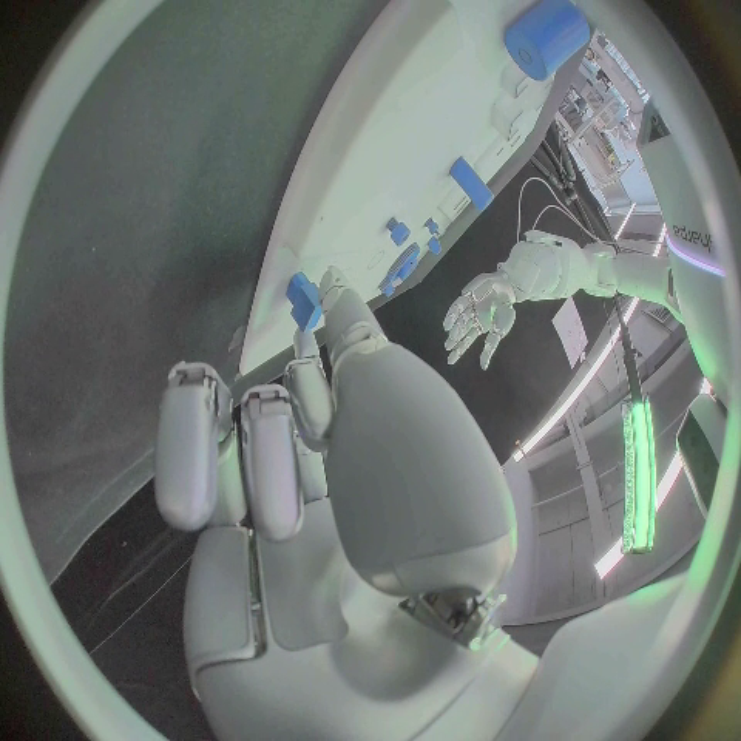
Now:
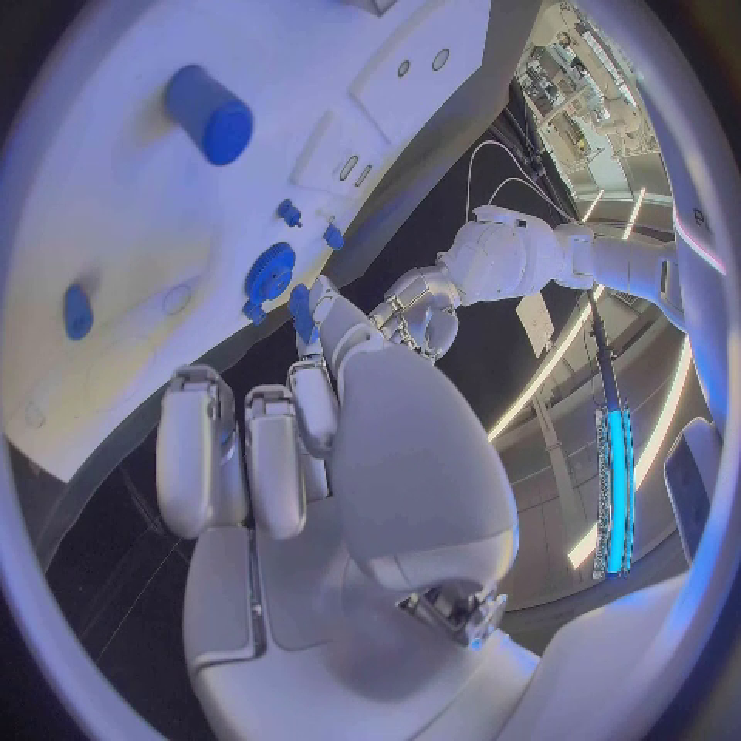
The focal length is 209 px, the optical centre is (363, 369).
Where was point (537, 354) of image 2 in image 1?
[572, 365]
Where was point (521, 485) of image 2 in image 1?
[550, 504]
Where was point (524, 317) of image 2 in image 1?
[560, 328]
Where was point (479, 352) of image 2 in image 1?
[518, 360]
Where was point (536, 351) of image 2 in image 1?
[571, 362]
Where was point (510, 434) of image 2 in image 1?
[543, 452]
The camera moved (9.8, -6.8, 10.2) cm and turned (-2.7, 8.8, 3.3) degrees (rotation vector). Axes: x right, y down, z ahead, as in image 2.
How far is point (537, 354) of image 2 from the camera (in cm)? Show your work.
Match in image 1: (572, 365)
Lens distortion: too large to triangulate
Depth ≈ 98.0 cm
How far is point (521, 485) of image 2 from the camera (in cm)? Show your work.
Match in image 1: (550, 504)
Lens distortion: too large to triangulate
Depth ≈ 221.5 cm
